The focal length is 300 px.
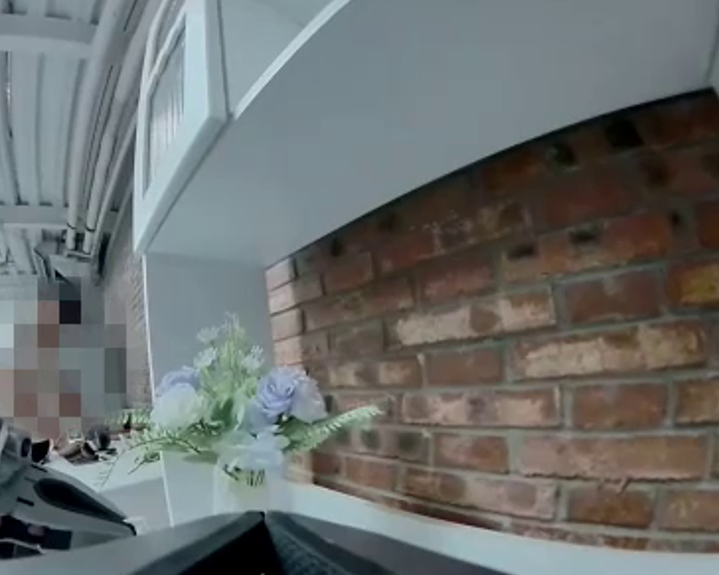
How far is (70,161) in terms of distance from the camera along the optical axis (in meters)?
1.594

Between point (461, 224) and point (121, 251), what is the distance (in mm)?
2415

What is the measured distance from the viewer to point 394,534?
0.329m

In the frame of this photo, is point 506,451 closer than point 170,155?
No

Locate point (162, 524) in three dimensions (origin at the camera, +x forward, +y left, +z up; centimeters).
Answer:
(60.1, 58.7, -74.1)

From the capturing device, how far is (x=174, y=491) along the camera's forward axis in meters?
0.310

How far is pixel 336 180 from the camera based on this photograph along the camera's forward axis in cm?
36.0

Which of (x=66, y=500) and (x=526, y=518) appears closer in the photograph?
(x=66, y=500)

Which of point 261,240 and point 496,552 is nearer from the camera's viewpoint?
point 496,552

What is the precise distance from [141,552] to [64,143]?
8.731 ft

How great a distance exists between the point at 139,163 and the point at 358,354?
48.9 centimetres

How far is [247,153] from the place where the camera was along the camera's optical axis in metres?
0.278

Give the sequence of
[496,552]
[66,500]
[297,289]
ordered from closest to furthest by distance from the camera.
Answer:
[66,500] → [496,552] → [297,289]

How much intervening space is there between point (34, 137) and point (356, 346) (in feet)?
8.389

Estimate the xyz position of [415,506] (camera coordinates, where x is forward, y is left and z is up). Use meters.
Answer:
(0.395, -0.108, -0.326)

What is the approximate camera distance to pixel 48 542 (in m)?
0.076

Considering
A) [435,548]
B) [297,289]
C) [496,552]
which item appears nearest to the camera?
[496,552]

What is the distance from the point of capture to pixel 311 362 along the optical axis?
0.568 m

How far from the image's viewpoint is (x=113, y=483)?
55.8cm

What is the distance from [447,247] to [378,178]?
13.7cm

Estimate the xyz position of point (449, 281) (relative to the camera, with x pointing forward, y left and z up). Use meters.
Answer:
(0.430, -0.123, 0.010)

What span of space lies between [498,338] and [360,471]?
1.028ft

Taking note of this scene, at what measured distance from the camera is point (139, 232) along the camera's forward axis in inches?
14.44
